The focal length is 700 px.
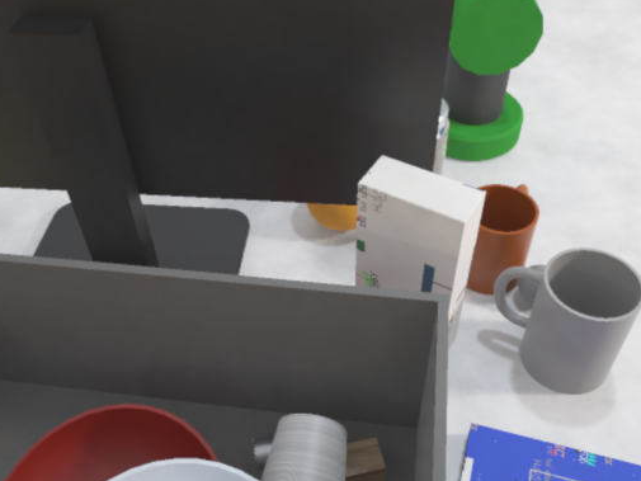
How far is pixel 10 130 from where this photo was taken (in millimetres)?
608

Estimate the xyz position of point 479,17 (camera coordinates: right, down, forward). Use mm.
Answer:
(159, -224, 712)

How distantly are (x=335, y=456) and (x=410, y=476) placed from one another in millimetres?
92

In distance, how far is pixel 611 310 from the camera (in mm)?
612

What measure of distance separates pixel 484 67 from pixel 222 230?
0.327 metres

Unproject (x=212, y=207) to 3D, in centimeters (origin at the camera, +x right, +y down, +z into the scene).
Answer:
(-12.1, -3.7, 78.7)

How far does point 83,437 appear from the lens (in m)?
0.528

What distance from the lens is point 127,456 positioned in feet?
1.750

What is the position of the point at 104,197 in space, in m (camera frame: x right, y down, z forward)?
(-0.191, -0.038, 0.618)

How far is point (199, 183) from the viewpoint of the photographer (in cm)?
63.1

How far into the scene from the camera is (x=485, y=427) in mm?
567

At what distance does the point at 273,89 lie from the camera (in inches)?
21.75

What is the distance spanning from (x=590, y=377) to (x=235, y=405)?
302 mm

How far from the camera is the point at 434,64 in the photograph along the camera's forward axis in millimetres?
524

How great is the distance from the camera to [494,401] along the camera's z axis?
606 millimetres
